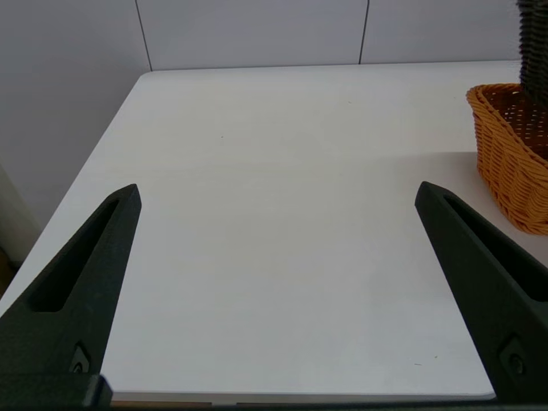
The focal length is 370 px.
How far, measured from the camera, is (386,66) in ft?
2.293

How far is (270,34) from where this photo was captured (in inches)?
26.02

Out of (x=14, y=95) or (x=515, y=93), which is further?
(x=14, y=95)

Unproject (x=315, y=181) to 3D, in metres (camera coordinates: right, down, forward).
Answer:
(0.050, -0.029, 0.447)

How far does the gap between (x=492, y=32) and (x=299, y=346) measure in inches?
26.91

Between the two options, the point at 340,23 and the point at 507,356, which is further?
the point at 340,23

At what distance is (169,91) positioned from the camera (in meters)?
0.622

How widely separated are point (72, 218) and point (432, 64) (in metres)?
0.668

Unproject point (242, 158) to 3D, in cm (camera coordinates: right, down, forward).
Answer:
(-4.1, -6.1, 48.0)

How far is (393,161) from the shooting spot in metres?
0.476

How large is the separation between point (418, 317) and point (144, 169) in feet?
1.154

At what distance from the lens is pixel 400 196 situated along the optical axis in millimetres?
427

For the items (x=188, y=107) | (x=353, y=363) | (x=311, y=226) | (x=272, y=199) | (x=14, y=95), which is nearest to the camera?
(x=353, y=363)

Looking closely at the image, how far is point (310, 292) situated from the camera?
0.328m

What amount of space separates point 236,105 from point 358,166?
23.2 centimetres

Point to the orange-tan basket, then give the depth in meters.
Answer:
(531, 166), 0.336 meters

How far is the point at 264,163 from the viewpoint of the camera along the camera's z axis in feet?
1.548

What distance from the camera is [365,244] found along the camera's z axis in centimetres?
37.1
